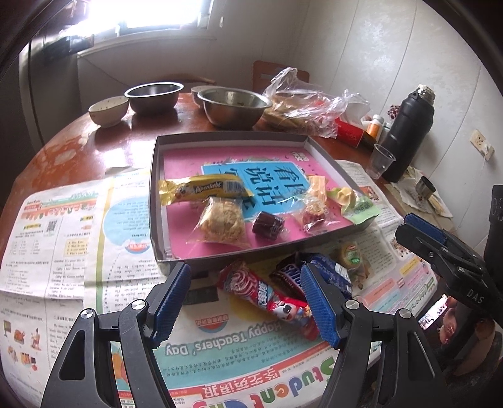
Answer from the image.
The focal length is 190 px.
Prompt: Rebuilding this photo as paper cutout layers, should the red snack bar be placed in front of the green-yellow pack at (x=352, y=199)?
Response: Yes.

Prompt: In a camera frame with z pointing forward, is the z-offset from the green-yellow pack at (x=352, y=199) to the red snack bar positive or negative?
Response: Negative.

